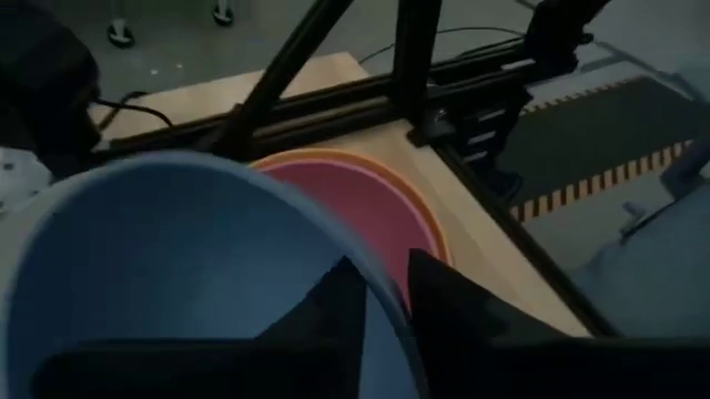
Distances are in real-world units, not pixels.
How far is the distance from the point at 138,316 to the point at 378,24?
2486mm

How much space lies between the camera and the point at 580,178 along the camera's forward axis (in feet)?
4.522

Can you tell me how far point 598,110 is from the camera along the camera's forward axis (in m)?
1.673

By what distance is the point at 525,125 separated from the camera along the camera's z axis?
1.586 m

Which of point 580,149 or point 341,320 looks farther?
point 580,149

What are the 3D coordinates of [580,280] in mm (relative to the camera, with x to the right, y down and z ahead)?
(302, 105, 483)

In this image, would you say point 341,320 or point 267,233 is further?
point 267,233

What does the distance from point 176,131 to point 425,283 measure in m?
0.408

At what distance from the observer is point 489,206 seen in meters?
0.366

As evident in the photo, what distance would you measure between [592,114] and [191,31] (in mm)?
2451

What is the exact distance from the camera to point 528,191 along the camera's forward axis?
1326 mm

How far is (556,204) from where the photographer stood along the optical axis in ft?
4.237

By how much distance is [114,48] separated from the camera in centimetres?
227.0

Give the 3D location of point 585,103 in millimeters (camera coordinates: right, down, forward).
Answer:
(1091, -480, 1708)

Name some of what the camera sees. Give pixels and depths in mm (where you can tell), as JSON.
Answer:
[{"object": "pink bowl", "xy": [366, 205]}, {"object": "blue bowl", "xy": [166, 266], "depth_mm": 139}]

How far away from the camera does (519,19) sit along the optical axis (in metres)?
2.434

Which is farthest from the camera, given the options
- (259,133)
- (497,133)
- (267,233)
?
(497,133)

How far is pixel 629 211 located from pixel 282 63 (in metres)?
0.723
